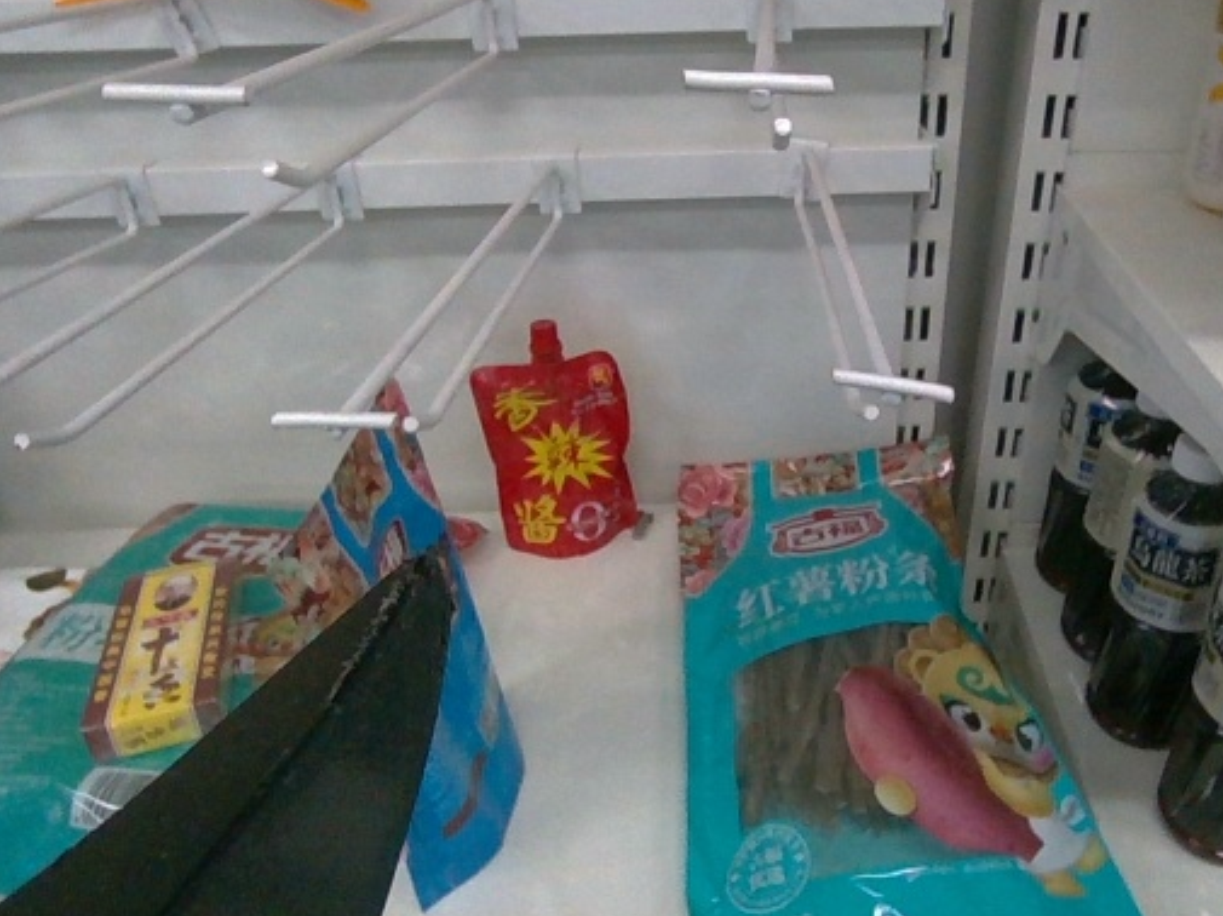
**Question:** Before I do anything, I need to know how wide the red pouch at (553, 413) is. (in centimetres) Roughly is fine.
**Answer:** Roughly 9 centimetres

